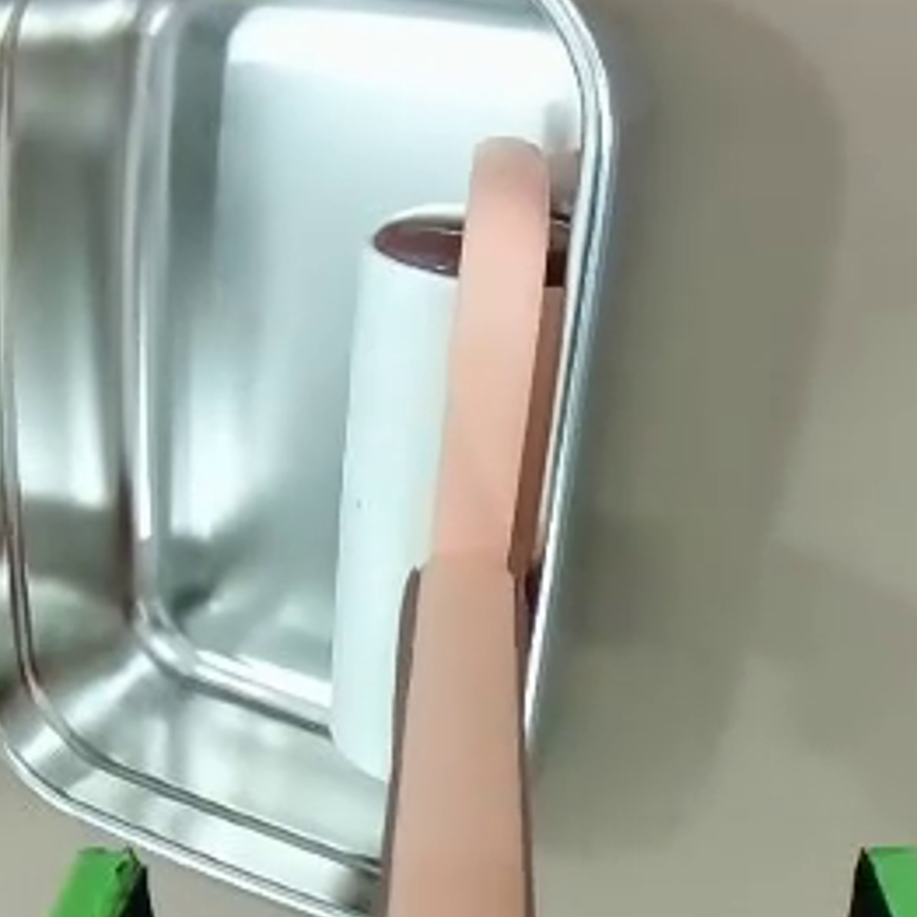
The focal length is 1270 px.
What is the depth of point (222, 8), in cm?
23.7
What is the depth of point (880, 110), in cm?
20.8
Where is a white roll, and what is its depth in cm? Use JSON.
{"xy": [404, 306], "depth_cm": 20.2}
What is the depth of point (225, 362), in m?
0.274
